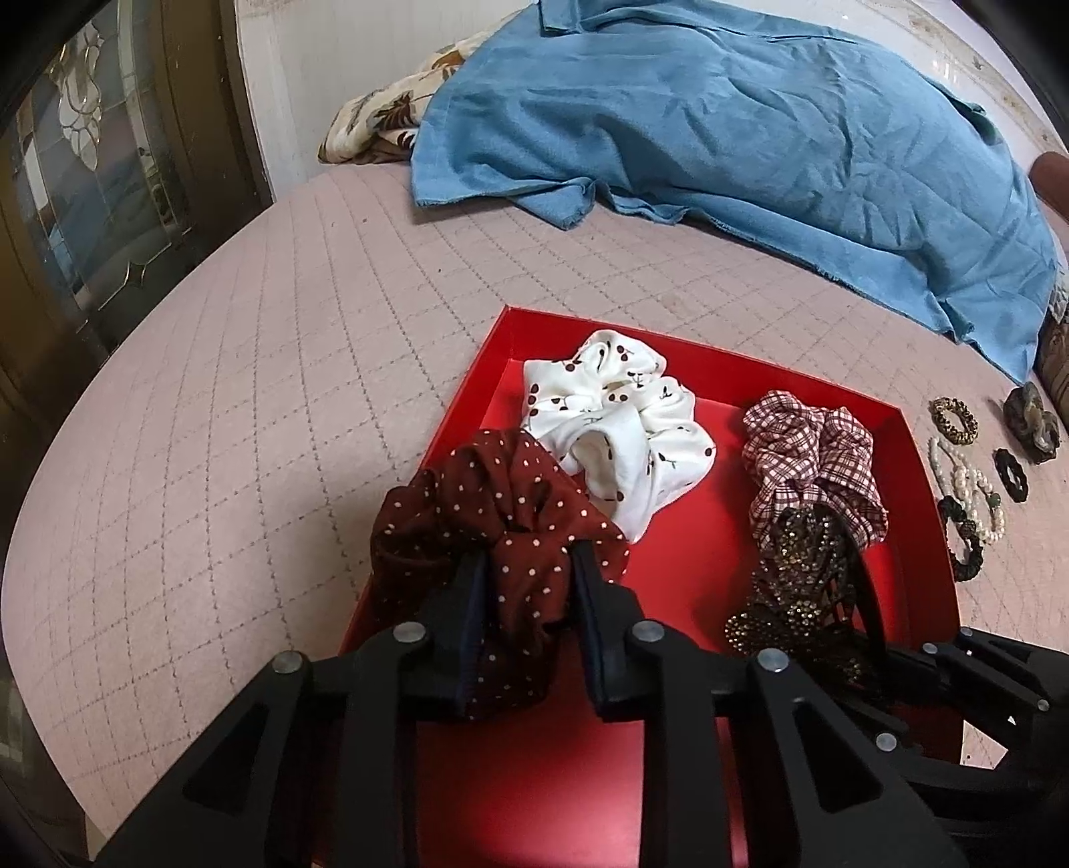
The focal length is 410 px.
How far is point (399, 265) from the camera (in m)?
0.30
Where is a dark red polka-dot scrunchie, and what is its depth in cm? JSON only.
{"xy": [499, 495], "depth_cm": 11.6}
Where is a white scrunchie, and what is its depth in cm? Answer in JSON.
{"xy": [606, 411], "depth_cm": 14.3}
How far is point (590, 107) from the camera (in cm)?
31.5
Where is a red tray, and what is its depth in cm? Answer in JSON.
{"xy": [543, 784], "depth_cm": 9.7}
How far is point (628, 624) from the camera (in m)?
0.08
